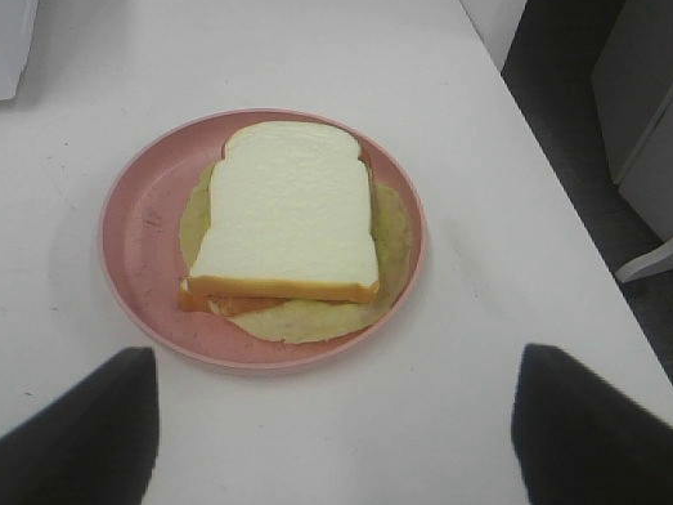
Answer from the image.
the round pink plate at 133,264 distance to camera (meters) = 0.409
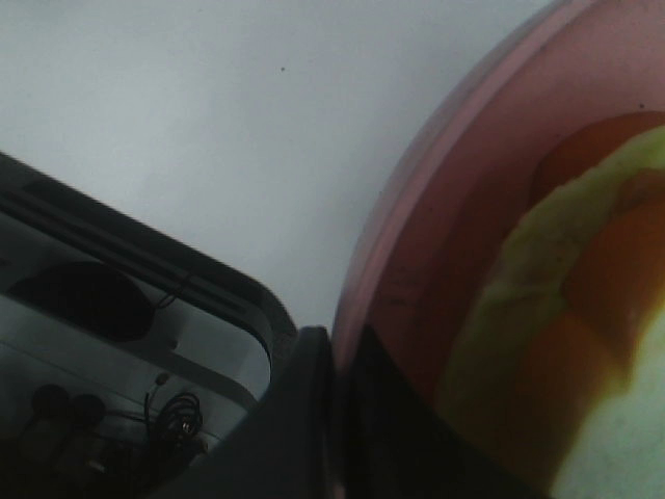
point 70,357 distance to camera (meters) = 0.480
